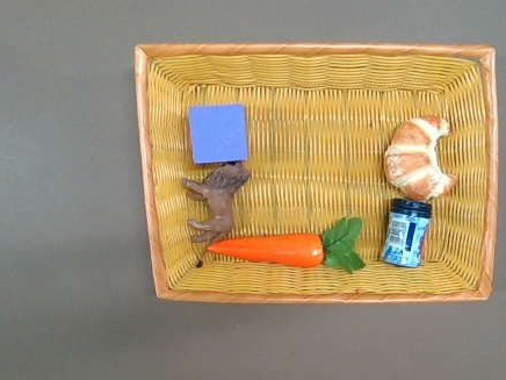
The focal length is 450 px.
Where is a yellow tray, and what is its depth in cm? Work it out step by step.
Location: (317, 54)
Edge pixels: (142, 173), (497, 173)
Span in pixels = 497 - 142 = 355 px
True span ≈ 39.6 cm
Depth = focal length · true span / span in pixels = 450 · 39.6 / 355 = 50.2 cm
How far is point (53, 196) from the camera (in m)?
0.563
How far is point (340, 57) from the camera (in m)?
0.490
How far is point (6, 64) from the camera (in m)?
0.541
